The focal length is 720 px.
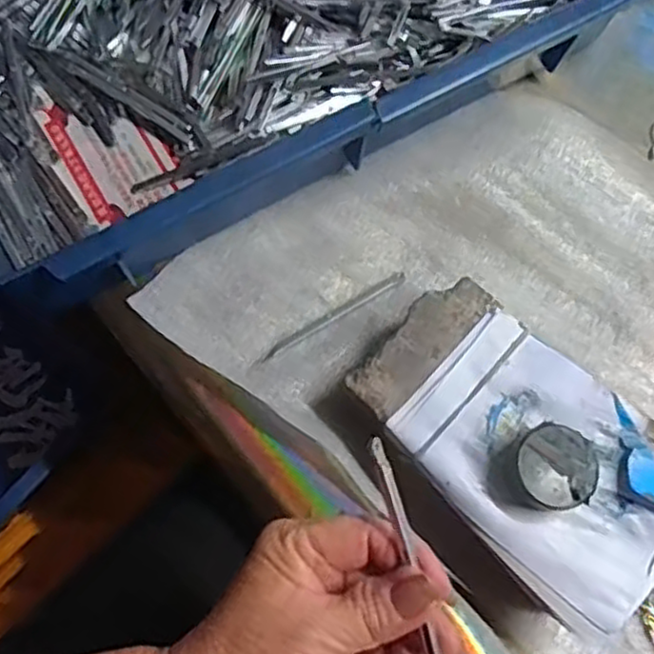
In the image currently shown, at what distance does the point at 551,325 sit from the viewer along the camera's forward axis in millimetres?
414

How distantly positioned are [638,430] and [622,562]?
0.062 meters

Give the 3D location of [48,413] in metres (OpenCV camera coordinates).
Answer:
(-0.251, 0.077, 0.654)

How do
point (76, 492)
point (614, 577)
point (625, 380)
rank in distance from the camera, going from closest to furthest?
point (614, 577) → point (625, 380) → point (76, 492)

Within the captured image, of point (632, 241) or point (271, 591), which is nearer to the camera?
point (271, 591)

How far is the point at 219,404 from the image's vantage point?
0.411 m

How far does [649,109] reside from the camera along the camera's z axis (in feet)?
1.497

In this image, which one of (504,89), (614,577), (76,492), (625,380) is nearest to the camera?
(614,577)

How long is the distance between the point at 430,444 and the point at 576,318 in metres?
0.127

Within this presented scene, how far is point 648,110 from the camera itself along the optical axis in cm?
45.6

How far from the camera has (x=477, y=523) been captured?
0.348 m

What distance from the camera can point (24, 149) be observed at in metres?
0.420

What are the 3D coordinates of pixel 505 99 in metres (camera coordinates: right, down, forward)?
(0.112, -0.143, 0.449)

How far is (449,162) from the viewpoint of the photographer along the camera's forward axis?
16.75 inches

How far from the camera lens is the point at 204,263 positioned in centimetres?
41.5

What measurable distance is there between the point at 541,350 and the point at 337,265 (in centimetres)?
12.5

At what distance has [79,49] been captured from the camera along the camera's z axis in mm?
435

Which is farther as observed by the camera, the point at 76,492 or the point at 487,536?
the point at 76,492

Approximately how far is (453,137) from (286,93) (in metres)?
0.104

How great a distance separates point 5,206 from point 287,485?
0.221m

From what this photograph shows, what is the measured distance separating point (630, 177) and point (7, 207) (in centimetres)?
36.0

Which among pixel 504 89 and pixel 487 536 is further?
pixel 504 89

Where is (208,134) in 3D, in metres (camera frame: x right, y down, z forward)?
(-0.071, -0.115, 0.425)
